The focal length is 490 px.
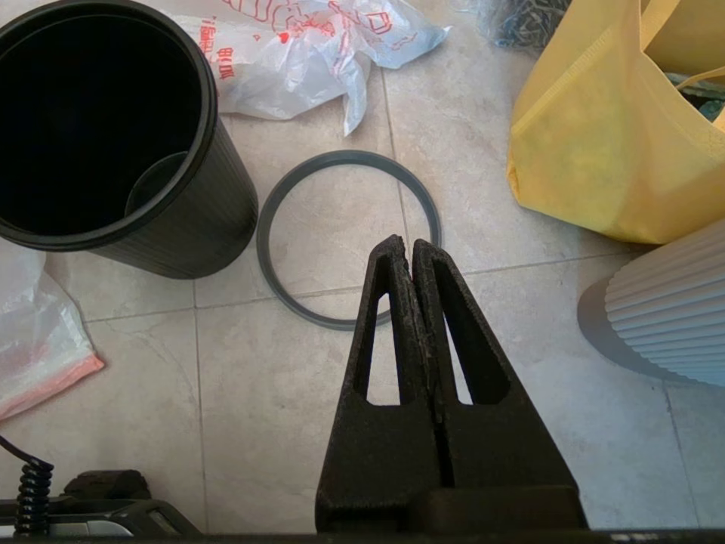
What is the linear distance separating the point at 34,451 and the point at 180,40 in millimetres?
561

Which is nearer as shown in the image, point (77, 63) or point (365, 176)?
point (77, 63)

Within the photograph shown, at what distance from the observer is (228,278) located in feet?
2.25

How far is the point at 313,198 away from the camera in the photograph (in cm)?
70.2

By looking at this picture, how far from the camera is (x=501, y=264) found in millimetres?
669

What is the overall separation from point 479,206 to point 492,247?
0.06 m

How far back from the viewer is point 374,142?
714 mm

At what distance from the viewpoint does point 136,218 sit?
42.7cm

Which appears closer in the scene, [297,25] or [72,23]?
[72,23]

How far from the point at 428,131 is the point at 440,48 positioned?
0.14 metres

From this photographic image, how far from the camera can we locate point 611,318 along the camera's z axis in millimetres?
550

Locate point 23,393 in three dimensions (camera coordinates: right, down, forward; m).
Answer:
(-0.463, 0.165, 0.659)

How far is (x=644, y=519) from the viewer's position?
1.946ft

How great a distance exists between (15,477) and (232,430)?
29.3cm

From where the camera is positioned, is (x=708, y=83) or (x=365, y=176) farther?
(x=365, y=176)

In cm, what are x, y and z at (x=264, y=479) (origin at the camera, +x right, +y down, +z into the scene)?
(-12.7, 26.9, 62.5)

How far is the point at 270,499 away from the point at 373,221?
0.39 metres

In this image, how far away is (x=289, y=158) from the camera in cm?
71.5

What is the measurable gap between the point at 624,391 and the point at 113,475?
64.2 cm

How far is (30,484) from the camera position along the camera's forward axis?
15.18 inches

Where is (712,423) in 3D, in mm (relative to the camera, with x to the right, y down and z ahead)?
(459, 199, 615)
